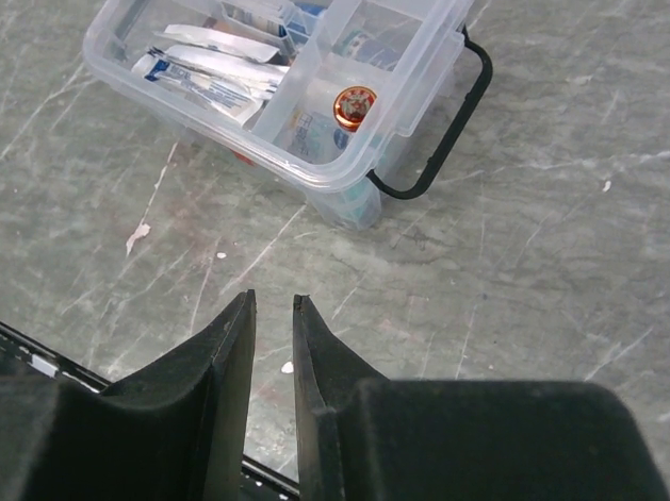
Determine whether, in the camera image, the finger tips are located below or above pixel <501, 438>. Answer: above
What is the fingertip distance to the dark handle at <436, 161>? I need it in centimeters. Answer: roughly 17.7 cm
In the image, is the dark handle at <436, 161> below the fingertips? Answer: no
